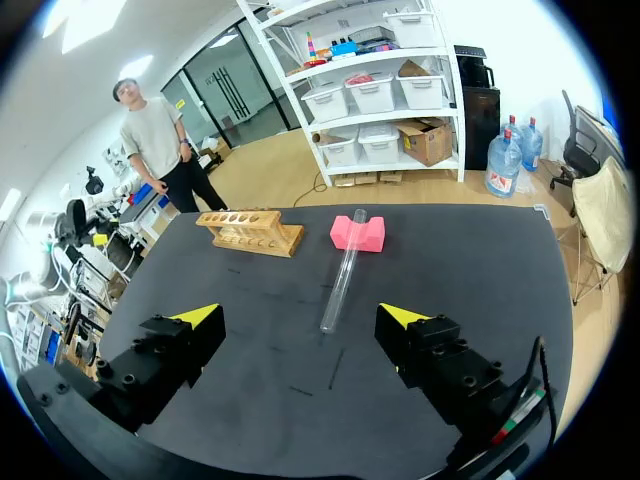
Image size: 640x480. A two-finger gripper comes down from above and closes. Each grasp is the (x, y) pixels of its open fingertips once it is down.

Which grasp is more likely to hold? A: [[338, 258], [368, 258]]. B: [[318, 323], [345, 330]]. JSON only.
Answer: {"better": "A", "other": "off_balance"}

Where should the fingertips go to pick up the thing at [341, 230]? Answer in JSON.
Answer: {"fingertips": [[336, 271], [362, 274]]}

